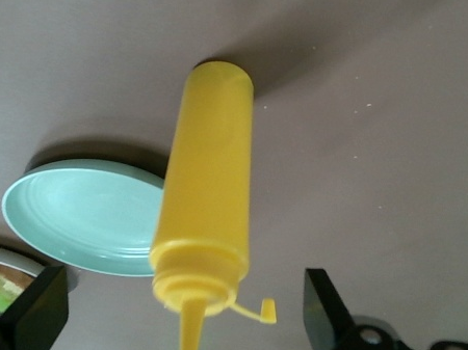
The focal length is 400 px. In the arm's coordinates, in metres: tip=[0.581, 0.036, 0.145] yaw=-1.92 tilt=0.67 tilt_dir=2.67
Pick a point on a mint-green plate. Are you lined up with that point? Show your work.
Mint-green plate: at (85, 212)
Where the gripper would land if lowered vertically: (190, 276)
Error right in the picture ≈ -0.135 m
Error up in the picture ≈ -0.188 m, ignoring height (the point only appears above the landing spot because of the viewpoint)
Picture right, in the arm's axes = (cos(yaw), sin(yaw)) = (cos(-1.92), sin(-1.92)) = (-0.342, -0.940)
Picture up, in the arm's axes = (-sin(yaw), cos(yaw)) = (0.940, -0.342)
Move = error right × picture right + error up × picture up = -0.135 × (-0.342, -0.940) + (-0.188) × (0.940, -0.342) = (-0.131, 0.191) m
Goal = tip + move = (0.581, 0.036) + (-0.131, 0.191) = (0.450, 0.227) m
Length of the move = √((-0.131)² + 0.191²) = 0.232 m
Lined up (within 0.02 m)? 0.232 ≥ 0.02, so no
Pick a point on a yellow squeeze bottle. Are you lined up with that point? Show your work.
Yellow squeeze bottle: at (199, 252)
Where the gripper would land if lowered vertically: (190, 276)
Error right in the picture ≈ 0.003 m
Error up in the picture ≈ 0.003 m
Picture right, in the arm's axes = (cos(yaw), sin(yaw)) = (cos(-1.92), sin(-1.92)) = (-0.342, -0.940)
Picture up, in the arm's axes = (-sin(yaw), cos(yaw)) = (0.940, -0.342)
Move = error right × picture right + error up × picture up = 0.003 × (-0.342, -0.940) + 0.003 × (0.940, -0.342) = (0.002, -0.004) m
Goal = tip + move = (0.581, 0.036) + (0.002, -0.004) = (0.583, 0.032) m
Length of the move = √(0.002² + (-0.004)²) = 0.004 m
Lined up (within 0.02 m)? 0.004 < 0.02, so yes
